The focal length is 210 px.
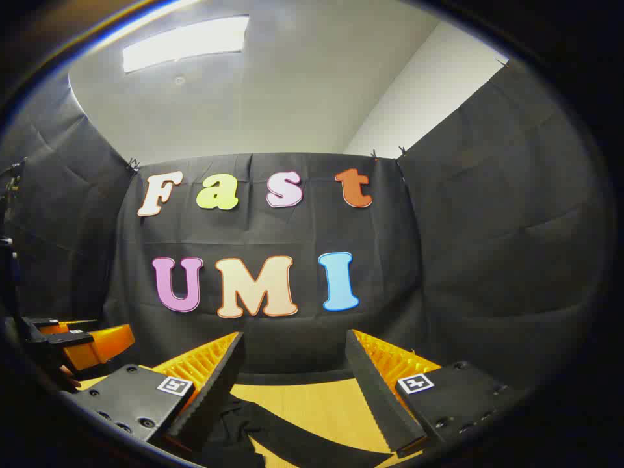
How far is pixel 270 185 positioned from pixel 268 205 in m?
0.158

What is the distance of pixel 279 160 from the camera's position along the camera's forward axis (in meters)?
1.300

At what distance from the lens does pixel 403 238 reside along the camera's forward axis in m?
1.149

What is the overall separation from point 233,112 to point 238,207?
1.897 metres

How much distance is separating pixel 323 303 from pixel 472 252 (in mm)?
765

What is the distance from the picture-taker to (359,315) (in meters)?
0.918

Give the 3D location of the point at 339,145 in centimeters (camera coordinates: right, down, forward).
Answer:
(44.9, -154.4, 304.6)

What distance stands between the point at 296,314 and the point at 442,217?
948 millimetres

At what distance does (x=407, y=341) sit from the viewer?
0.884m

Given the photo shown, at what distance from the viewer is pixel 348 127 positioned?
105.06 inches

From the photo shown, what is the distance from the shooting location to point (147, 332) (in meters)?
0.718

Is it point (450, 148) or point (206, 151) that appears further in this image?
point (206, 151)

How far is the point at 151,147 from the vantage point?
2.146m

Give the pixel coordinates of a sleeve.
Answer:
[296,442]

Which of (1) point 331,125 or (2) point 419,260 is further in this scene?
(1) point 331,125

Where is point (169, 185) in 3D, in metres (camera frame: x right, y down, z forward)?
(-0.857, -0.365, 1.075)

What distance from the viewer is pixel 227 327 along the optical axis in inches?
32.20

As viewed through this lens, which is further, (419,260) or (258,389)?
(419,260)
